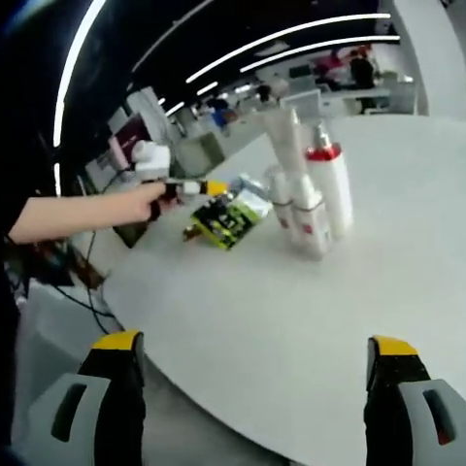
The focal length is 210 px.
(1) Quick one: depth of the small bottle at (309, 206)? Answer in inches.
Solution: 8.3 in.
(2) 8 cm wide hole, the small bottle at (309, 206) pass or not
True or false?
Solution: true
